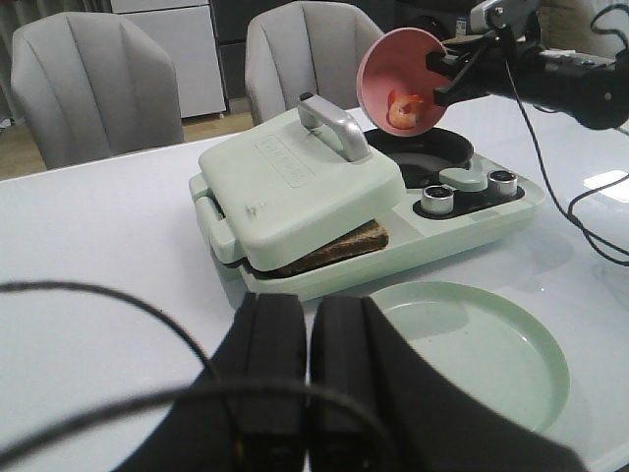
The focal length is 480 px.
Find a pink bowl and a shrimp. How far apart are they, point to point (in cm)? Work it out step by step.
Pink bowl: at (394, 63), depth ≈ 63.9 cm
Shrimp: at (405, 113), depth ≈ 64.1 cm
Gap across the image ≈ 6.7 cm
Depth gap = 64.1 - 63.9 = 0.2 cm
Distance = sqrt(gap across the image^2 + depth gap^2) = sqrt(6.7^2 + 0.2^2) = 6.7 cm
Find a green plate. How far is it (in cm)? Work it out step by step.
Position in the image: (484, 343)
Opposite edges: (401, 284), (565, 401)
Size in pixels = sqrt((565 - 401)^2 + (401 - 284)^2) = 201 px
Actual size ≈ 16.6 cm
Depth = focal length * actual size / size in pixels = 480 * 16.6 / 201 = 39.6 cm
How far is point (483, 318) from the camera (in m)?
0.45
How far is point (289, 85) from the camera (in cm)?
141.2
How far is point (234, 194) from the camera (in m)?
0.49
